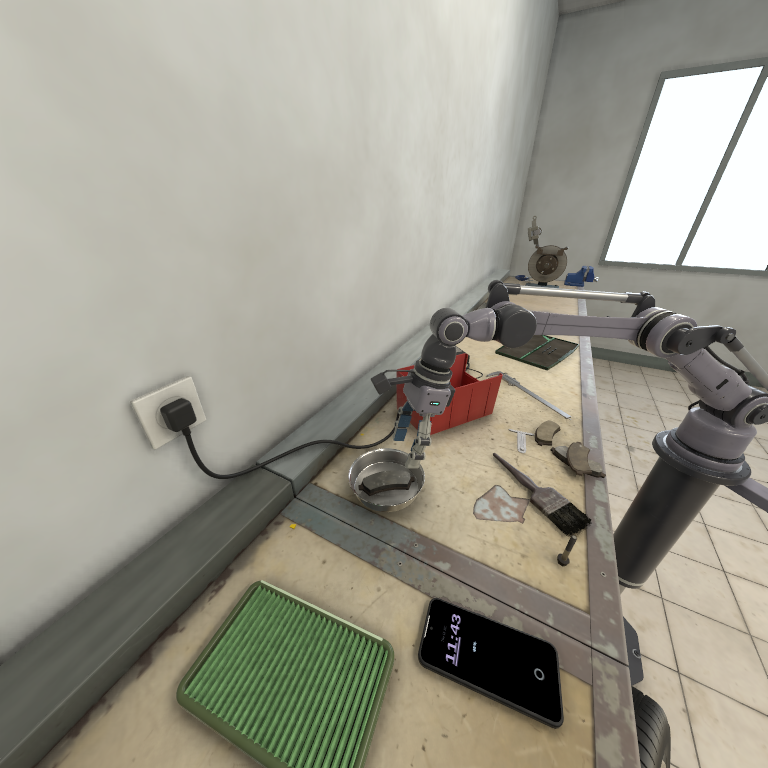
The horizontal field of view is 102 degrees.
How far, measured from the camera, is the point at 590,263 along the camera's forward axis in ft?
9.791

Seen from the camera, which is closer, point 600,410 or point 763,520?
point 763,520

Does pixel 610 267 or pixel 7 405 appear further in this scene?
pixel 610 267

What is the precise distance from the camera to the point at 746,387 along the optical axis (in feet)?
1.985

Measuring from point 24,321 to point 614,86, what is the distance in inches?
149.36

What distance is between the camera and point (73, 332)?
0.348 metres

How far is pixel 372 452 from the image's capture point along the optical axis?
66.5cm

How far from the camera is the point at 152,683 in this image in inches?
14.59

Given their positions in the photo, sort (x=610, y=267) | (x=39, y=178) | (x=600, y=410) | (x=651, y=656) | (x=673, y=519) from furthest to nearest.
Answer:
(x=610, y=267) > (x=600, y=410) > (x=651, y=656) > (x=673, y=519) > (x=39, y=178)

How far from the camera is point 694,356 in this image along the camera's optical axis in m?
0.550

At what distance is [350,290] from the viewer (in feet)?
2.641

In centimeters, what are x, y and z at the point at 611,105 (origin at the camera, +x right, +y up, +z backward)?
(182.6, 223.5, -247.9)

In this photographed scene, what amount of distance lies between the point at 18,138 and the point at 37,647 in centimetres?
54.6

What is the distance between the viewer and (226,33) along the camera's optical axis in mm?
411

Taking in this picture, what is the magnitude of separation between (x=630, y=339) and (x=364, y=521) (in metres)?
0.580

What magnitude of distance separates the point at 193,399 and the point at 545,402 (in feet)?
2.868

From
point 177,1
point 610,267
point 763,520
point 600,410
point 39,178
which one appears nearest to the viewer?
point 39,178

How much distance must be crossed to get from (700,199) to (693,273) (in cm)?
57.8

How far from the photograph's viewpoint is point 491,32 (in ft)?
4.090

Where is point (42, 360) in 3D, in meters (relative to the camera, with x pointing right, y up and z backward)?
(-0.366, 0.025, -0.331)

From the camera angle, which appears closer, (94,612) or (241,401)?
(94,612)

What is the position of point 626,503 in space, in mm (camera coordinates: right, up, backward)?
(1322, -652, -1684)

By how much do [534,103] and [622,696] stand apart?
3355mm
